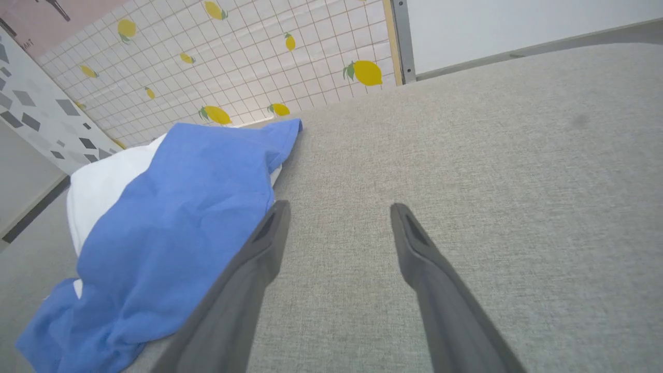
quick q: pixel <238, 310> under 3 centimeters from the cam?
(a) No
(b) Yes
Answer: a
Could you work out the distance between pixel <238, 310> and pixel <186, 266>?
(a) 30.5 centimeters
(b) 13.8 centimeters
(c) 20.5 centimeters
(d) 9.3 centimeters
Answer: b
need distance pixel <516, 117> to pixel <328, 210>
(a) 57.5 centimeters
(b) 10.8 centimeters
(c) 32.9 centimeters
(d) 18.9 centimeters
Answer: d
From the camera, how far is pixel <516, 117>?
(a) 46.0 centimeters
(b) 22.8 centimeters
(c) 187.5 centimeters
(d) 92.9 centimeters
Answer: b
